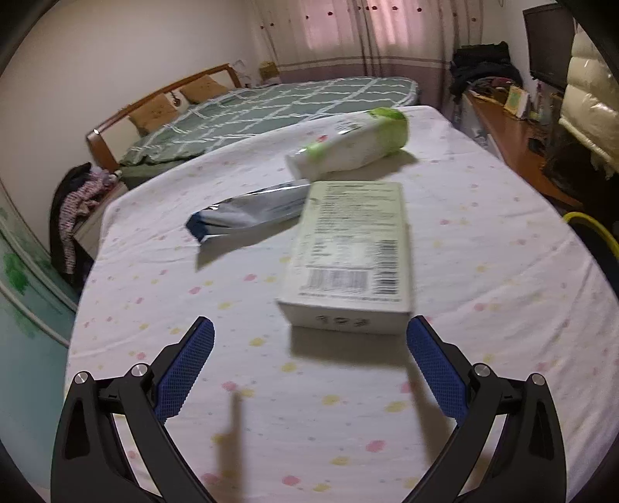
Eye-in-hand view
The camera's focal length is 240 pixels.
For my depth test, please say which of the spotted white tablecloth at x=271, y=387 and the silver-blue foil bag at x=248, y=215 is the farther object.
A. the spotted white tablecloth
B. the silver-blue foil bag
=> B.
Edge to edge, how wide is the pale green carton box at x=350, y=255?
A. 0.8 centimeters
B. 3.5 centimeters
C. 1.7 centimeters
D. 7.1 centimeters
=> D.
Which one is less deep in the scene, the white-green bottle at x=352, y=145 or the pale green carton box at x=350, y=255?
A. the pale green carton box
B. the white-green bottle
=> A.
